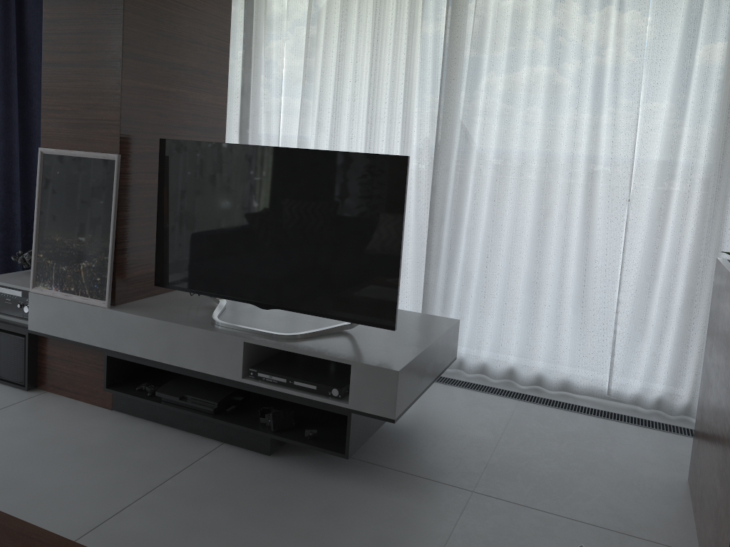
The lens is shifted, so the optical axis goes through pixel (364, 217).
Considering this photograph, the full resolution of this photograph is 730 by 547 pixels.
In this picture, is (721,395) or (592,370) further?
(592,370)

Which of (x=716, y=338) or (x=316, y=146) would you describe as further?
(x=316, y=146)

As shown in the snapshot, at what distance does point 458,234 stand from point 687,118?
1.37 m

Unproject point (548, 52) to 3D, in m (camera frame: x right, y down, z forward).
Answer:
(1.03, -0.93, 3.53)

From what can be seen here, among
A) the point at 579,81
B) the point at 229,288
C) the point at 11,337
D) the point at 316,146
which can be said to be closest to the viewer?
the point at 229,288

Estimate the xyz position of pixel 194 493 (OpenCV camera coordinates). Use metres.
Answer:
(-0.63, 1.02, 2.32)

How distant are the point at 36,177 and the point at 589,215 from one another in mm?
3604

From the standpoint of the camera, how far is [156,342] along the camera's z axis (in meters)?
2.76

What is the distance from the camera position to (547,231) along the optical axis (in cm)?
355

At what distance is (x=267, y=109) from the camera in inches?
167

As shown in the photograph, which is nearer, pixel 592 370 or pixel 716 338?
pixel 716 338

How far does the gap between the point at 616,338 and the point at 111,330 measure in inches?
102

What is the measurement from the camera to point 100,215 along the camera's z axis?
289cm

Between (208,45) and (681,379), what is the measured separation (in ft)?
10.0

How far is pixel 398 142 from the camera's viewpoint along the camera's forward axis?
12.9 feet

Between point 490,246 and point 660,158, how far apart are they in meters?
1.02

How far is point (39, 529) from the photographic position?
1510mm

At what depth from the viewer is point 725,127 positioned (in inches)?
124

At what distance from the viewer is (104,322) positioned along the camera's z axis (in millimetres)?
2873

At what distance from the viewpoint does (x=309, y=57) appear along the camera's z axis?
13.3 feet

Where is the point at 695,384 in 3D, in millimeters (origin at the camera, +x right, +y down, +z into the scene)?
(1749, 888, 3333)

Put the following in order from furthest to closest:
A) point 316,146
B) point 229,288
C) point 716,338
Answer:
point 316,146
point 229,288
point 716,338

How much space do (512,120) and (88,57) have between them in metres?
2.23
